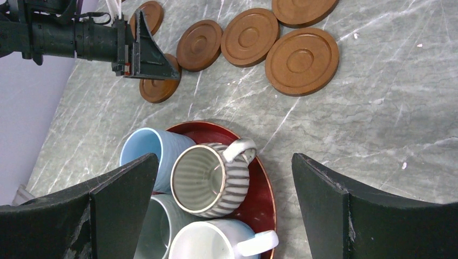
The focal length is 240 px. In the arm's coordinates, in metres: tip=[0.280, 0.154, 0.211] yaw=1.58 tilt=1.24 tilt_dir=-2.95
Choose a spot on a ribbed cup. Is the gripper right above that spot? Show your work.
Ribbed cup: pixel (208, 181)
Spot straight below the gripper: (300, 183)
Error right in the image ≈ -0.132 m
Error up in the image ≈ 0.008 m
Image right, in the arm's axes = (cos(yaw), sin(yaw)) = (cos(1.58), sin(1.58)) = (-0.009, 1.000)
Image up, in the arm's axes = (-sin(yaw), cos(yaw)) = (-1.000, -0.009)
Move = error right * image right + error up * image up = -0.132 * (-0.009, 1.000) + 0.008 * (-1.000, -0.009) = (-0.007, -0.132) m
Target = tip + move = (0.280, 0.154) + (-0.007, -0.132) = (0.273, 0.022) m
Distance to move = sqrt((-0.007)^2 + (-0.132)^2) = 0.132 m
Lined up (within 0.02 m)? 0.132 >= 0.02, so no
